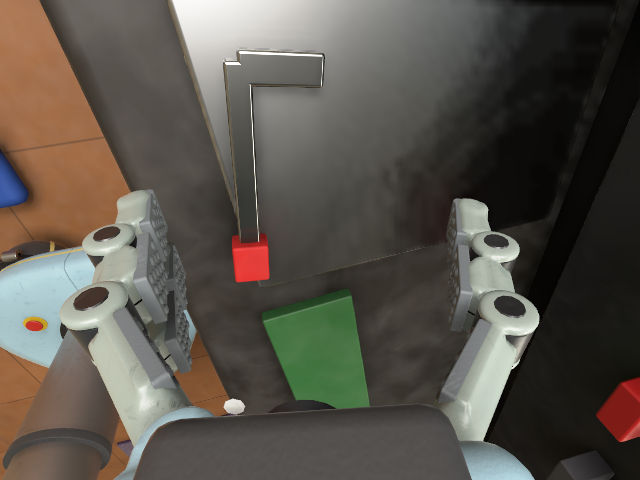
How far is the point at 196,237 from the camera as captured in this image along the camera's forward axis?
241 mm

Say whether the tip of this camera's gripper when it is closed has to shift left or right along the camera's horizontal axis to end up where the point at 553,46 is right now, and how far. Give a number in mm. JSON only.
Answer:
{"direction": "right", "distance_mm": 149}

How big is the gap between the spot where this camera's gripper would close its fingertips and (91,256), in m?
0.08

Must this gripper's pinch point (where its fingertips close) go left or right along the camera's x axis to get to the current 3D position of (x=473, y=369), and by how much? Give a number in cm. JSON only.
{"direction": "right", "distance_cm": 4.0}

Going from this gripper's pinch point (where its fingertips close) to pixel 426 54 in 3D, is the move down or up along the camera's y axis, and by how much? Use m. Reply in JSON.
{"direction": "up", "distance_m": 0.102}

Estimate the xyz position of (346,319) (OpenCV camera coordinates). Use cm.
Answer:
(2.4, 7.2, 30.8)

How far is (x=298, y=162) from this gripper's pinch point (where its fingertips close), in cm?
8.4

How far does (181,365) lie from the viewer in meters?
0.11

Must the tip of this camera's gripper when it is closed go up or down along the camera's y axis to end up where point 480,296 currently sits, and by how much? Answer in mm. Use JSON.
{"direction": "down", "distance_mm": 23}

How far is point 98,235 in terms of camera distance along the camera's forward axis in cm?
10.5

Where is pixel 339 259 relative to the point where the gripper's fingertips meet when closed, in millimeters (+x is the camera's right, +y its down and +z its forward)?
(20, 22, 125)

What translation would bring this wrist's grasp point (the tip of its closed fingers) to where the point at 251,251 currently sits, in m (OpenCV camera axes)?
(-0.042, 0.014, 0.081)

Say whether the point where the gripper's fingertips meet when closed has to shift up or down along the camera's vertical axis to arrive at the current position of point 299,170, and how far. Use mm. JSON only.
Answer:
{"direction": "up", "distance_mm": 39}

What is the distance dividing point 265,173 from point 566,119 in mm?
217

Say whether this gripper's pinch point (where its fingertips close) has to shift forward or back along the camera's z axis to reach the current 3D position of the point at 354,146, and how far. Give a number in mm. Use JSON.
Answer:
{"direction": "forward", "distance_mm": 73}

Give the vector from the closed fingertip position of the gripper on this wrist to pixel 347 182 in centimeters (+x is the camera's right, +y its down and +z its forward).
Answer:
(2.3, -3.3, 8.7)

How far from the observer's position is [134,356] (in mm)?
71

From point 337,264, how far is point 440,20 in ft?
0.57

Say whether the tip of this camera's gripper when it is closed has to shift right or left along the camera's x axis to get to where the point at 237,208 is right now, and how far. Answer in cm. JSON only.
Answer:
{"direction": "left", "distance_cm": 4.8}

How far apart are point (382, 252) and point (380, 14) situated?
0.16 meters
